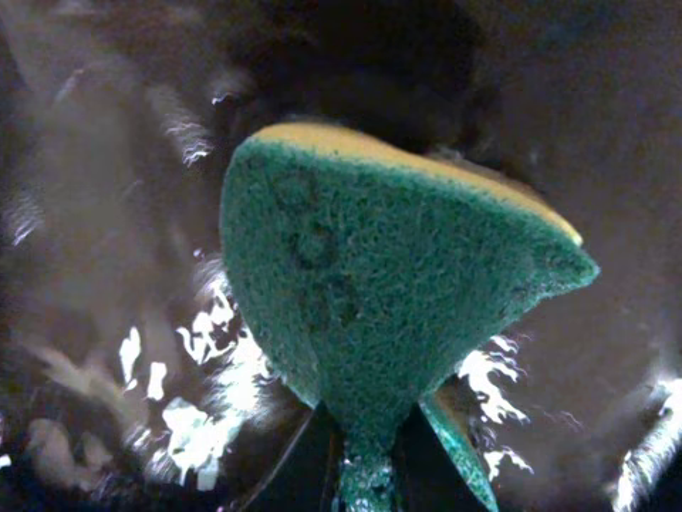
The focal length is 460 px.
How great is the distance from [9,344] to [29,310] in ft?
0.039

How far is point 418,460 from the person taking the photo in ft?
0.215

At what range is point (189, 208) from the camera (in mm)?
102

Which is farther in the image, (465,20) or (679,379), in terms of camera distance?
(679,379)

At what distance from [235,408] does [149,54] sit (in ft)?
0.279

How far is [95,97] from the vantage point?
9.5 centimetres

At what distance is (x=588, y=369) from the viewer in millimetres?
114

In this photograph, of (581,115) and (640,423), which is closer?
(581,115)

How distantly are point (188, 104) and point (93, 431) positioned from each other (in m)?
0.091

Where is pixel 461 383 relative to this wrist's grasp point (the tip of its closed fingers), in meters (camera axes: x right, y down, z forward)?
(0.026, -0.001, 0.021)

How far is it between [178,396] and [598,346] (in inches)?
4.23

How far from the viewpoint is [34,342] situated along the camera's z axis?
0.383 ft

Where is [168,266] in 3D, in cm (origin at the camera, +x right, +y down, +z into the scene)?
(-3.9, 0.2, 10.8)

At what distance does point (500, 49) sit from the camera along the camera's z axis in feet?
0.286

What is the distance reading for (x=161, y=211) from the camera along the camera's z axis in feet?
0.337

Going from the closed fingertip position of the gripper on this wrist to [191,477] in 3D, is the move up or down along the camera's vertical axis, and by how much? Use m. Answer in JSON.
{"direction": "down", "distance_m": 0.028}

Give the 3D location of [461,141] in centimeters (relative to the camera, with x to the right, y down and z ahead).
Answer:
(2.5, -2.4, 9.4)

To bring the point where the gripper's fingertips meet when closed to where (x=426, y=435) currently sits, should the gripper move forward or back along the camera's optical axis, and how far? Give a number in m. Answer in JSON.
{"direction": "back", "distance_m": 0.022}

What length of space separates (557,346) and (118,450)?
0.393ft

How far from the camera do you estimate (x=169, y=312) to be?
0.112 m

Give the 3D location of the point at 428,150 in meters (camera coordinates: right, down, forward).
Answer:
(0.018, -0.022, 0.095)

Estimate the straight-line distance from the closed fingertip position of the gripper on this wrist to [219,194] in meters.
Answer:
0.057

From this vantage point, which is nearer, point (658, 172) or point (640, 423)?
point (658, 172)

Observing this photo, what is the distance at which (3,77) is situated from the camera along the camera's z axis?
94 mm

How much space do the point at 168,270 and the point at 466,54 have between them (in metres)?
0.079
